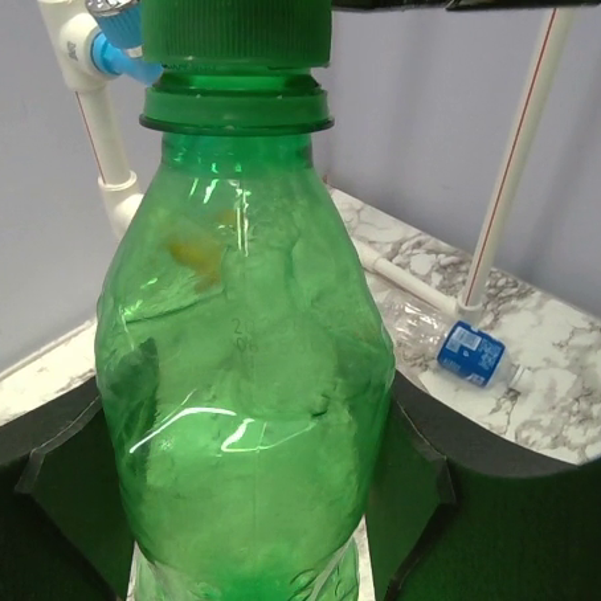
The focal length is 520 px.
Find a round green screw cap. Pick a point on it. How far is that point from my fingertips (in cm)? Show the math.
Where the fingertips would meet: at (254, 355), depth ≈ 14.9 cm
Round green screw cap: at (204, 15), depth ≈ 7.0 cm
Ahead = object depth − fingertip depth = 7.0 − 14.9 = -7.9 cm
Right of the fingertips ≈ -0.3 cm
Down from the fingertips ≈ -5.6 cm
Straight-line distance = √(ahead² + right² + down²) = √((-7.9)² + (-0.3)² + (-5.6)²) = 9.7 cm
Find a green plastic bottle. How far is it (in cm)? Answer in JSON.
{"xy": [245, 362], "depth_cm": 8.2}
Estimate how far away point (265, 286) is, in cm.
8.2
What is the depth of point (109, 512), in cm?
9.9
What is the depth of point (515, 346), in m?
0.730
